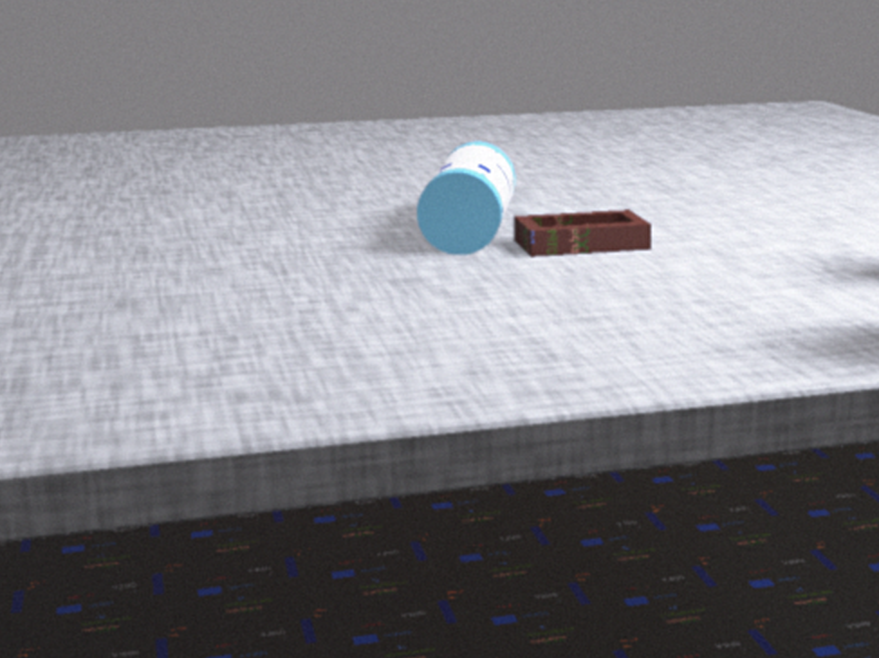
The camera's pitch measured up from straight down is 73°.
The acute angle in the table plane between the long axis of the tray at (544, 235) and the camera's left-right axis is 11°.
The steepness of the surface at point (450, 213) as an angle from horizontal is 90°.
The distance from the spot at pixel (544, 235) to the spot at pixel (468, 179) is 2 inches.
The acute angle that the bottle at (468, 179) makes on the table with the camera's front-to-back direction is 8°.
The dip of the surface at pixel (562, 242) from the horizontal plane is 90°.
